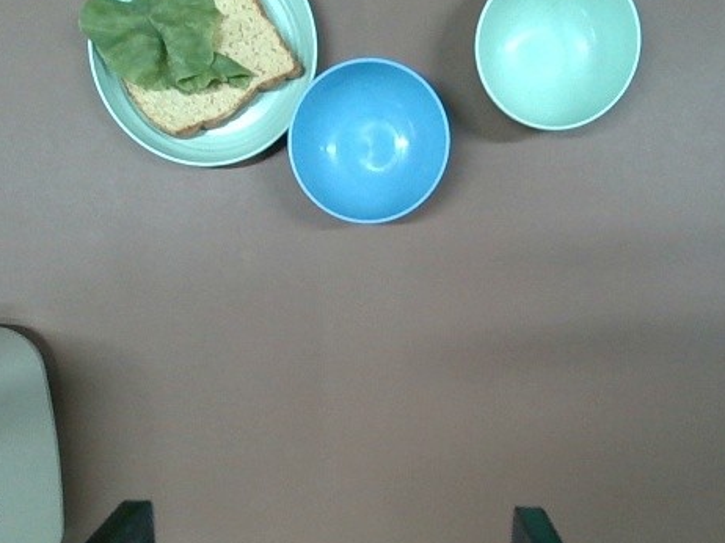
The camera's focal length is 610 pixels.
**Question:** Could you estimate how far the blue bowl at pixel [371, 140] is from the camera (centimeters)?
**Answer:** 55.7 centimeters

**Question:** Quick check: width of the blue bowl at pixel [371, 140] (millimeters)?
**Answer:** 135 millimeters

